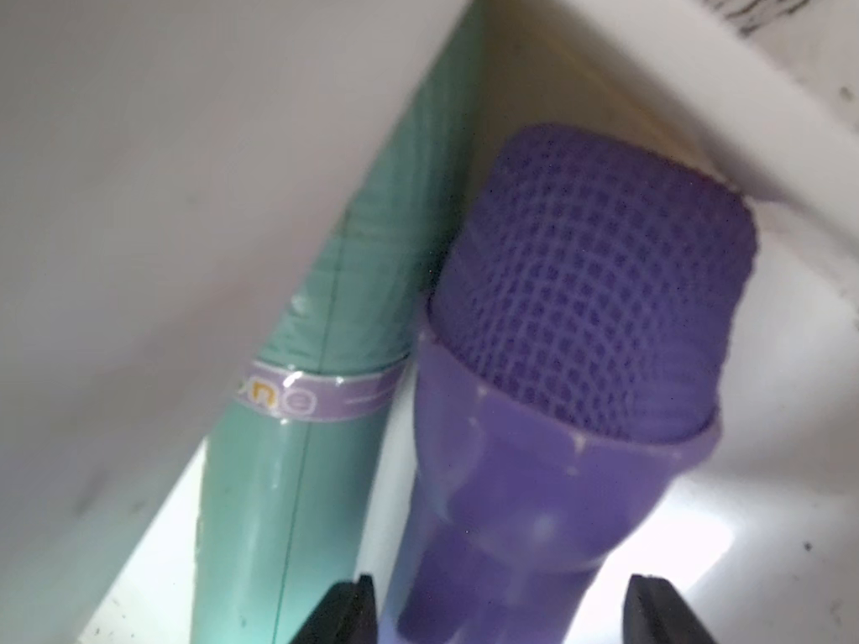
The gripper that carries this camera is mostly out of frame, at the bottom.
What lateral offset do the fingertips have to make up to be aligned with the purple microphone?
right: 12 mm
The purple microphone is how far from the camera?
~75 mm
